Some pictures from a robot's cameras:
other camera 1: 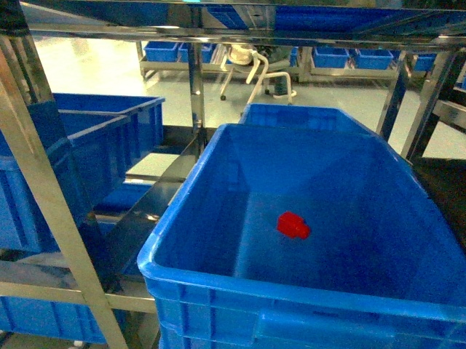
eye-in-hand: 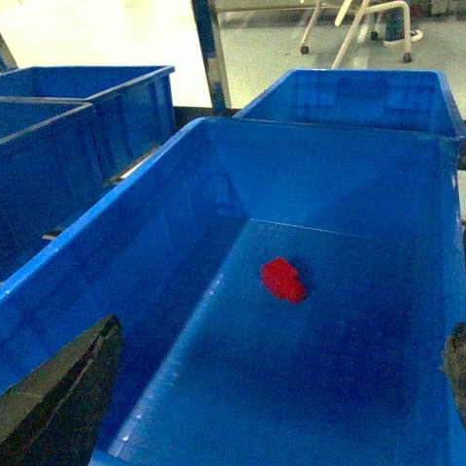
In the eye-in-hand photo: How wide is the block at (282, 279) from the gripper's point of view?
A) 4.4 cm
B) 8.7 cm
A
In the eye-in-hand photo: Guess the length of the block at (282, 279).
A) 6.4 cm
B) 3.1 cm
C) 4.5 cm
A
